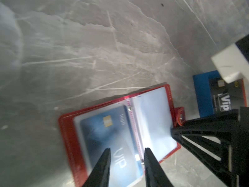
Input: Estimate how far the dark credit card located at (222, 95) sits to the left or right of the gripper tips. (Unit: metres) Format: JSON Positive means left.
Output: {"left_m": -0.173}
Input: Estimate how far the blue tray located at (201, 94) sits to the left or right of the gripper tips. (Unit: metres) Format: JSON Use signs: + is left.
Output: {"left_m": -0.145}
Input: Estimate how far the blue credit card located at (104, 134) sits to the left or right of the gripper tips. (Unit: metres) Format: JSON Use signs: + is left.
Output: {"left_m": 0.027}
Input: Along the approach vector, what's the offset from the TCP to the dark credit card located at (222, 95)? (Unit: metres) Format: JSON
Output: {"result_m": 0.106}
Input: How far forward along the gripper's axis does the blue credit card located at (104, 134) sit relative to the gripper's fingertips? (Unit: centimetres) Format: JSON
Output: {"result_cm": 2.7}
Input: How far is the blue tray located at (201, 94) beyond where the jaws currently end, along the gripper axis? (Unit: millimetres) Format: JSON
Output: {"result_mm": 120}
